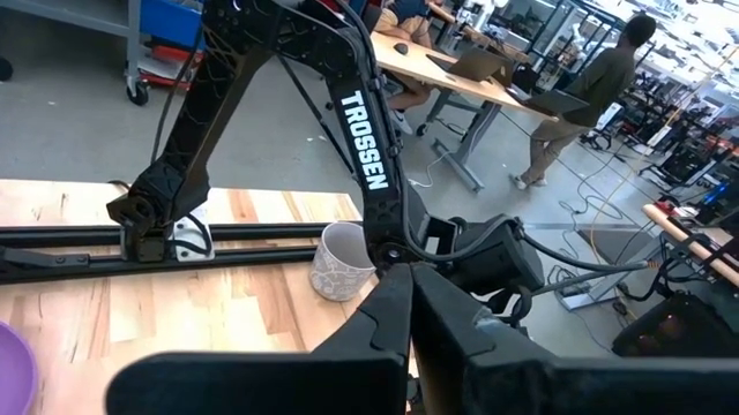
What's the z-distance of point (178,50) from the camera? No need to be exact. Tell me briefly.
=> The camera's distance to point (178,50) comes out to 2.0 metres.
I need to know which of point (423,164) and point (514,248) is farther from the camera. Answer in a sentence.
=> Of the two, point (423,164) and point (514,248), the farther is point (423,164).
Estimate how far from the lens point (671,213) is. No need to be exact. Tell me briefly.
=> Point (671,213) is at a depth of 1.9 metres.
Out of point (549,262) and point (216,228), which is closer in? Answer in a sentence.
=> Measured from the camera, the closer of point (549,262) and point (216,228) is point (216,228).
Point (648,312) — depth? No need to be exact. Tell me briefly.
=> Point (648,312) sits 2.0 metres from the camera.
